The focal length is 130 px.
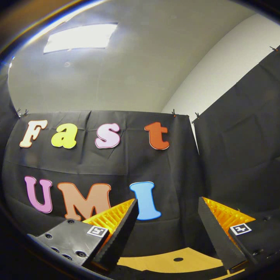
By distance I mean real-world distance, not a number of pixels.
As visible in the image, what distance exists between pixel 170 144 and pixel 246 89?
0.791 m

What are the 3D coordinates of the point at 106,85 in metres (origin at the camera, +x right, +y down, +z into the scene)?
(-0.629, -1.074, 2.018)

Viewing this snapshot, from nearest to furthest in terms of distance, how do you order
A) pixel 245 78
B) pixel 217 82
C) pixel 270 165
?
pixel 270 165, pixel 245 78, pixel 217 82

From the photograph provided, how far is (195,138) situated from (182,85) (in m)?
1.346

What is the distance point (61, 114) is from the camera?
3.292ft

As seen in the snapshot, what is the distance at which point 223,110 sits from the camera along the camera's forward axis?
33.44 inches

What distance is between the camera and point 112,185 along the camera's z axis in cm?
72.7

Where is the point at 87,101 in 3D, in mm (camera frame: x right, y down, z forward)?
(-1054, -873, 2266)

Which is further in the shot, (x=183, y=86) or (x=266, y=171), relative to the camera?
(x=183, y=86)

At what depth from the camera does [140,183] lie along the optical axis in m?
0.763

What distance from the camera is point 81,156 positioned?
0.808 meters

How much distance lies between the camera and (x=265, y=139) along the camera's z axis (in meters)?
0.466

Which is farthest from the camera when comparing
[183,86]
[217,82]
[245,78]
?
[183,86]

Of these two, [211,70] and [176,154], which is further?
[211,70]

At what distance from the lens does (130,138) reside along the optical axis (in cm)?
95.2

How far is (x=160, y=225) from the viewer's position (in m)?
0.595

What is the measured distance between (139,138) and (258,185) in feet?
2.910

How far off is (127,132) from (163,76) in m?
1.540

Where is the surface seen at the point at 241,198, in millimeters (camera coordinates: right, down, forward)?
(598, 393, 511)

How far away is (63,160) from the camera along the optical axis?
76.3 cm

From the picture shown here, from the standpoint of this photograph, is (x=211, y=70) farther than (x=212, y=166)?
Yes

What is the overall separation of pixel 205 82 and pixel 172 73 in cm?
73.5

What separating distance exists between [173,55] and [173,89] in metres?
0.761
